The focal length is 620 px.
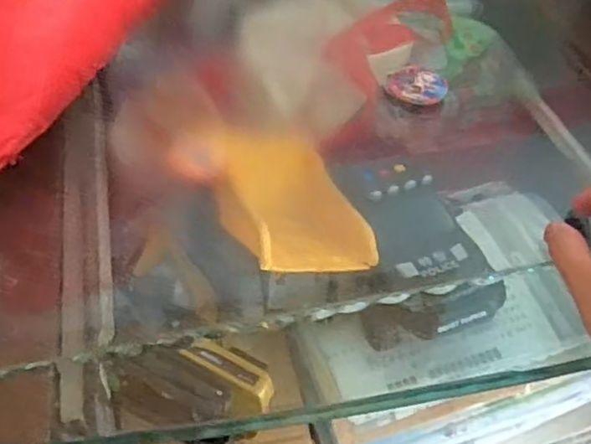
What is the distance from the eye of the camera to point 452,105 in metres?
0.62

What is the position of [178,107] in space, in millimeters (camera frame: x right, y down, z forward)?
(-129, -126, 690)

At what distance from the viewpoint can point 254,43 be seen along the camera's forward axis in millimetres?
601

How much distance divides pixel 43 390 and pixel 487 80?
499 millimetres

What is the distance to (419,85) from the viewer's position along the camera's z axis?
49.9cm

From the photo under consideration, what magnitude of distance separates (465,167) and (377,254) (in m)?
0.25

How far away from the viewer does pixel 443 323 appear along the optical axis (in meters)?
0.44

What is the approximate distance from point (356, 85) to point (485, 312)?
0.785 feet

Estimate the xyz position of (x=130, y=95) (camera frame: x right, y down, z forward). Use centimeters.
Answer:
(-17.9, -13.7, 67.7)

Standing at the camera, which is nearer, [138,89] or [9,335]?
[9,335]

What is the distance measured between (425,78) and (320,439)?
298 mm

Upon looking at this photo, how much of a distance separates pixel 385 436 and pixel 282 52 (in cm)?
34.7

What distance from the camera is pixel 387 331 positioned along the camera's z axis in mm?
475

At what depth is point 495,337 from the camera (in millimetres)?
500

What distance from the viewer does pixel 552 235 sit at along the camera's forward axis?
1.264ft

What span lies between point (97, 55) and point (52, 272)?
0.554 feet

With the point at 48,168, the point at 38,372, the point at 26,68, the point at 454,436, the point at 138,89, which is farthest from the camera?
the point at 138,89

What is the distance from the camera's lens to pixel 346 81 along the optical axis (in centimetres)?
56.5

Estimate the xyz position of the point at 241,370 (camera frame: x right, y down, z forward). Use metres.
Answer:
(-0.038, 0.104, 0.436)

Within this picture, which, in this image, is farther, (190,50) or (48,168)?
(190,50)

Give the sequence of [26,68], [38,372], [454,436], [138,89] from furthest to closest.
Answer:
[138,89] → [454,436] → [26,68] → [38,372]

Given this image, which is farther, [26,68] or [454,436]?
[454,436]

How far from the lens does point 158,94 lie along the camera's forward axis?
687mm
